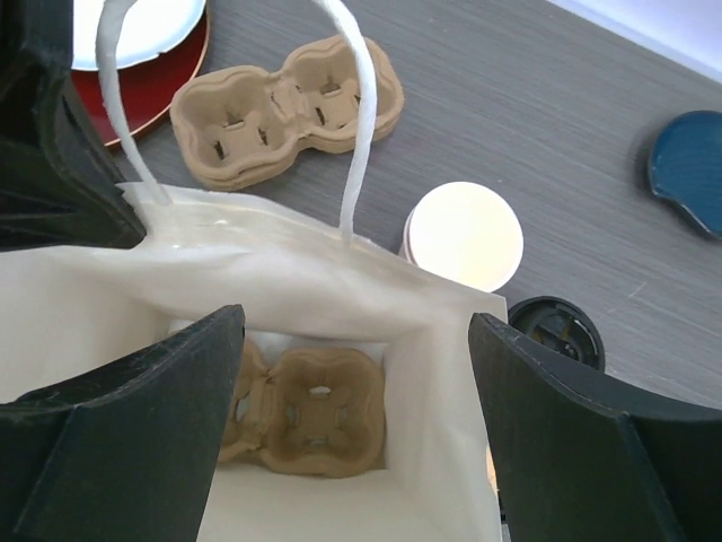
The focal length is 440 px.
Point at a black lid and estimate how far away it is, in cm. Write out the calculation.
Location: (555, 322)
Endpoints: (517, 304), (603, 347)
Apparent size = √((603 - 517)² + (347 - 304)²) = 96 px
Physical size ≈ 7.1 cm
Distance = focal length × physical size / apparent size = 440 × 7.1 / 96 = 32.5 cm
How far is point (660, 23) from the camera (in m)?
0.563
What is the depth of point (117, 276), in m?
0.256
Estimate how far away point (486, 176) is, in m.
0.488
